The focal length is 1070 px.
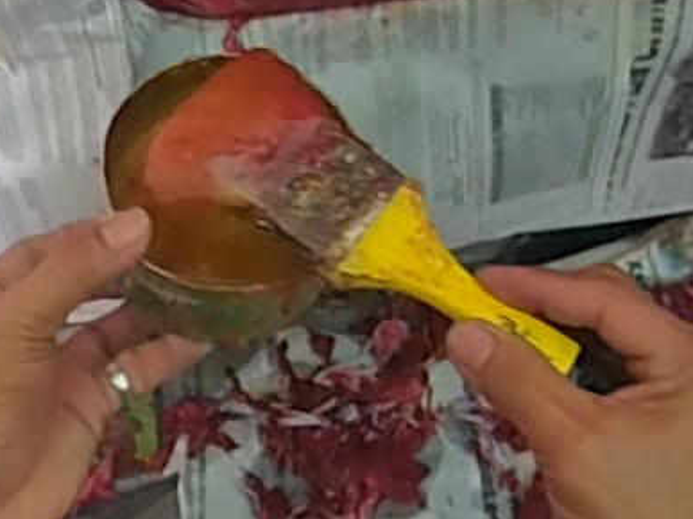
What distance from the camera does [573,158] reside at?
0.613m

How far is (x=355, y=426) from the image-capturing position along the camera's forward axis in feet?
2.456

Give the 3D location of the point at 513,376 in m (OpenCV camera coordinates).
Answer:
(0.055, 0.038, 0.354)

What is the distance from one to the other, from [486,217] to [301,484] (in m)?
0.236

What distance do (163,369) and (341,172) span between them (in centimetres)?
11.8

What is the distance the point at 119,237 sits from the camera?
14.80 inches

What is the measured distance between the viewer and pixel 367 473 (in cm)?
74.3

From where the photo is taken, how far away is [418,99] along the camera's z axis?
0.562 m

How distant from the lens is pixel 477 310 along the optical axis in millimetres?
371

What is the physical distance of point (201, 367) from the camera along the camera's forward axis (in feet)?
2.573

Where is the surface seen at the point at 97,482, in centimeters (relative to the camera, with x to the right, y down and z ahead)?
(-17.0, 15.1, 73.8)

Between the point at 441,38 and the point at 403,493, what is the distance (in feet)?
1.129

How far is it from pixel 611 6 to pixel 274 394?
371mm

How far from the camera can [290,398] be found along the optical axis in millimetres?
762

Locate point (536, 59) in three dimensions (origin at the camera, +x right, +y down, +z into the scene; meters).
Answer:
(0.098, -0.103, 0.549)

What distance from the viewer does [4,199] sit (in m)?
0.524

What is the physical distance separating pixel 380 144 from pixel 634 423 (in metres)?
0.264

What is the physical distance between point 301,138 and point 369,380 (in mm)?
417
